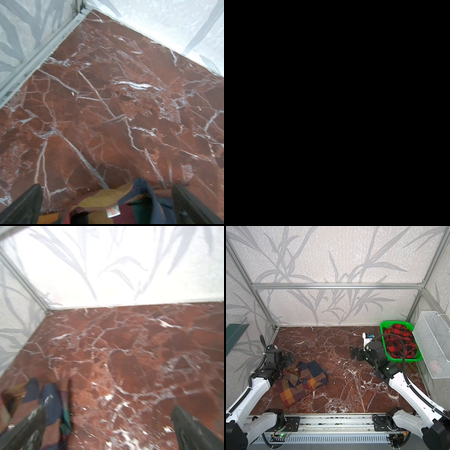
Only counting the approach direction, the aluminium frame rail at (1, 97) is forward of the fingertip plane by 7.8 inches.
Compared with the jaws, the aluminium frame rail at (1, 97) is off to the left.
